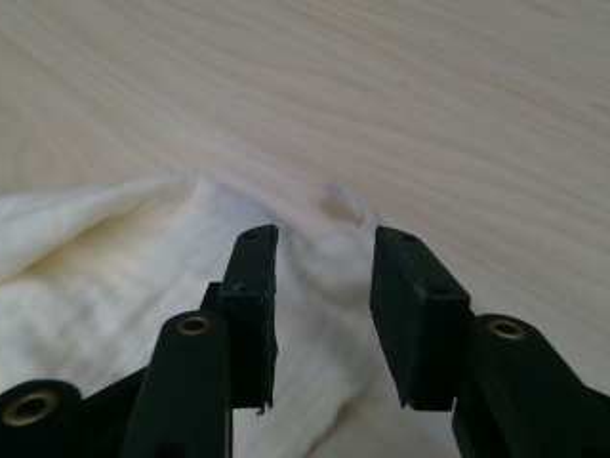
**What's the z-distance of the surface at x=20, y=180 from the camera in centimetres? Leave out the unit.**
18.0

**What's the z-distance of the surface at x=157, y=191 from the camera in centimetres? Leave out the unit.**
17.8

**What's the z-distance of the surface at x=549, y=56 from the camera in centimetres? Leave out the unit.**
22.2

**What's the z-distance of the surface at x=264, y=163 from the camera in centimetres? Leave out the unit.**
18.7

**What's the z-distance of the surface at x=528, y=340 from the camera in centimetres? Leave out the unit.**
6.7

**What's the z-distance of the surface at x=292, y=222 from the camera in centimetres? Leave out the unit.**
17.3

